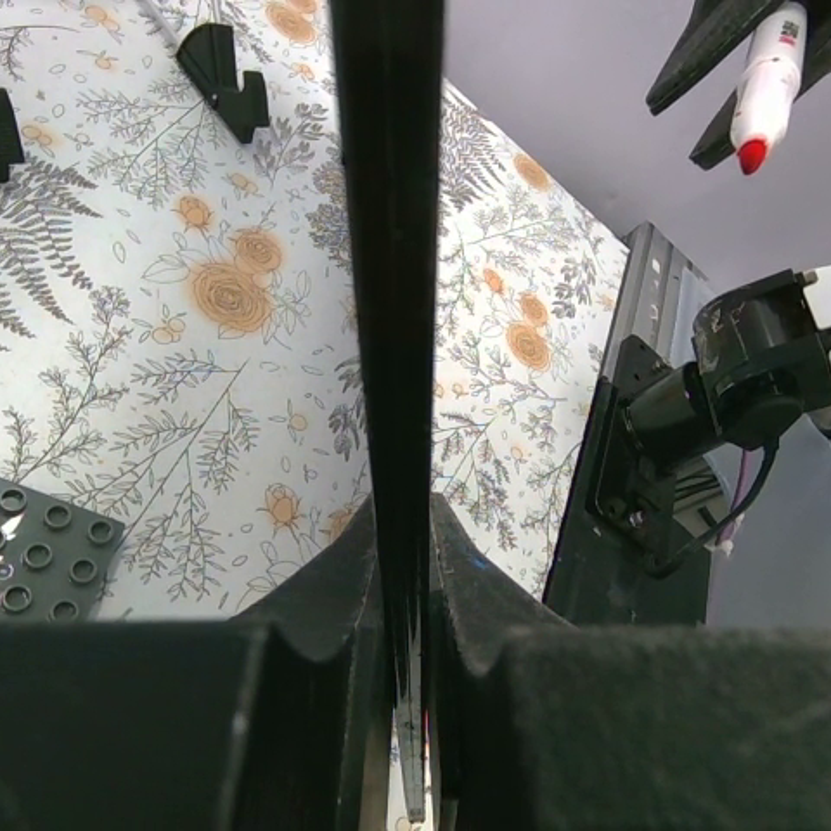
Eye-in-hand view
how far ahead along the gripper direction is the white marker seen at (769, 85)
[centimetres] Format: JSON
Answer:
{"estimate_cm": 3.0}
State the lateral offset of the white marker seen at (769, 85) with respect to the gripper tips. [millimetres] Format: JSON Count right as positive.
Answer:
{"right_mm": 58}
